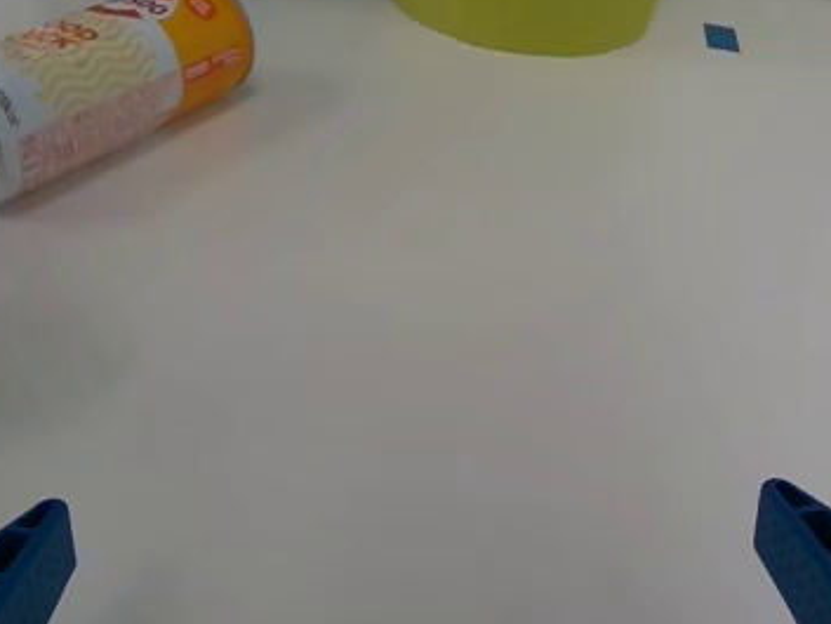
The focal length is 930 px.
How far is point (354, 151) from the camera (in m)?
0.391
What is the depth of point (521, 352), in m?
0.301
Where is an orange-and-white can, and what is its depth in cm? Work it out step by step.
Location: (31, 109)
Edge pixels: (54, 20), (111, 152)
Size in pixels = sqrt((111 - 54)^2 + (152 - 20)^2) = 144 px
Physical size ≈ 5.2 cm
Distance from the camera = focal length * physical size / size in pixels = 930 * 5.2 / 144 = 33.6 cm
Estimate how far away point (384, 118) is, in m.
0.417
